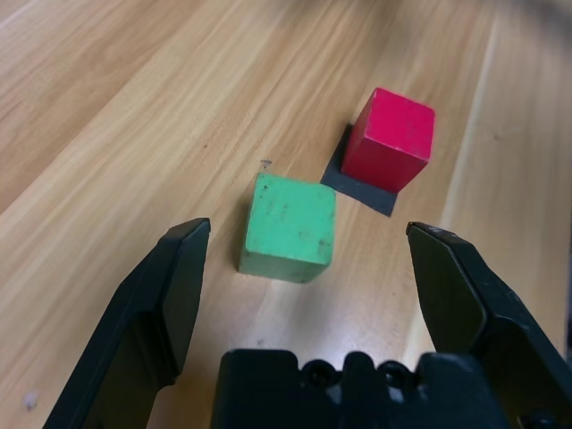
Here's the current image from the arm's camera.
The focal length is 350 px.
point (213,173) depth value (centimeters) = 20.6
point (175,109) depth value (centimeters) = 22.0
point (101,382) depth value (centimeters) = 6.1
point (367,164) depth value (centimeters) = 20.7
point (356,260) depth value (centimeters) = 19.9
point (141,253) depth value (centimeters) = 18.0
